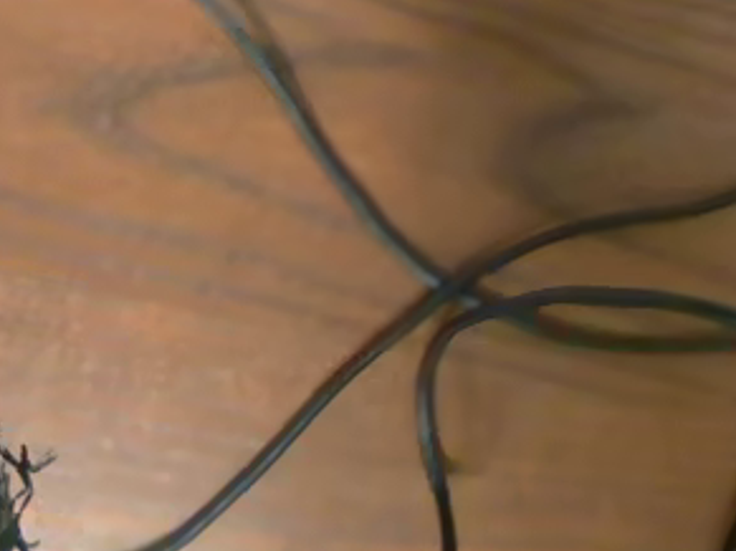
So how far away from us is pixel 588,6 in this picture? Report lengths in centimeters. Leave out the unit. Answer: 27.2
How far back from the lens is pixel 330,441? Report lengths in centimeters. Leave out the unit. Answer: 25.7
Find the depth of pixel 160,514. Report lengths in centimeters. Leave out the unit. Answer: 25.1
